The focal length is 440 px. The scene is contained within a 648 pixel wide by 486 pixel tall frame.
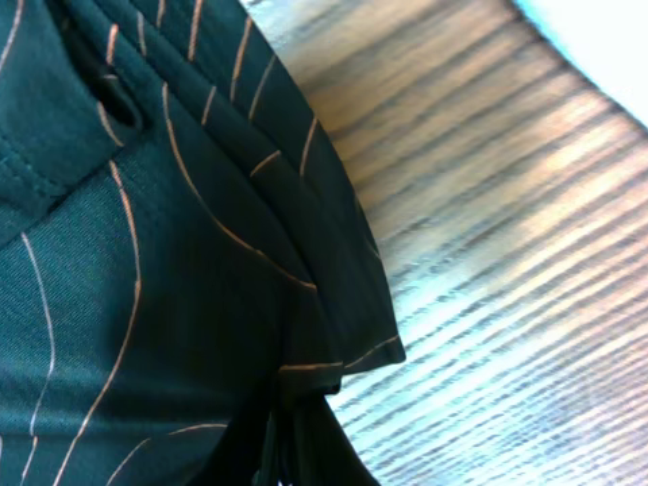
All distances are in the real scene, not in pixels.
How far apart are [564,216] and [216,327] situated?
73 millimetres

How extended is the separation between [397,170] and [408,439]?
6.3cm

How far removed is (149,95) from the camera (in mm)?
78

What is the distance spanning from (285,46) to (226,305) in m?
0.052

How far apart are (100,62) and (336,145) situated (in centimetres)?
4.5

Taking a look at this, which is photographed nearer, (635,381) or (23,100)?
(23,100)

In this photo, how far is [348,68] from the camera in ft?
0.249

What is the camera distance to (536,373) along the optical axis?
0.100 meters

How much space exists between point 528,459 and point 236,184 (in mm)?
94

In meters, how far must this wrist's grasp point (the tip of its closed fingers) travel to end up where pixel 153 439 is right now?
0.034

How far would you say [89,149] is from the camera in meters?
0.079

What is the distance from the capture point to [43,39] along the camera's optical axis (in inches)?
2.83

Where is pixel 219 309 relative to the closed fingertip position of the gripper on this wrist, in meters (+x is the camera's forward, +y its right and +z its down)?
(-0.003, -0.013, -0.020)

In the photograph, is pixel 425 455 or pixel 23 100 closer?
pixel 23 100

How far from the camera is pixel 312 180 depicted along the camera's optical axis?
85 mm

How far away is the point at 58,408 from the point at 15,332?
0.067ft

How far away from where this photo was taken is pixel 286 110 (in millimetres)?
80

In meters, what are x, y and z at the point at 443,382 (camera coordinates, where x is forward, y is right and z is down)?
(0.099, 0.026, 0.031)

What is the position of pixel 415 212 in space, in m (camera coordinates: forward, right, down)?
(0.086, 0.017, -0.006)

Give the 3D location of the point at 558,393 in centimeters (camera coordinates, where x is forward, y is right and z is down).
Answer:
(10.3, 5.2, 3.4)

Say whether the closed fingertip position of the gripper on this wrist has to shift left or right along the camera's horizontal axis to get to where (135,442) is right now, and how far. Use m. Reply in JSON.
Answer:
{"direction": "left", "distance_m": 0.036}

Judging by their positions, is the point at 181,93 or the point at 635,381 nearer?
the point at 181,93

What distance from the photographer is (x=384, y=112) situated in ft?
0.259

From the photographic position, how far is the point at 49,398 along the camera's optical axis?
9.5 centimetres
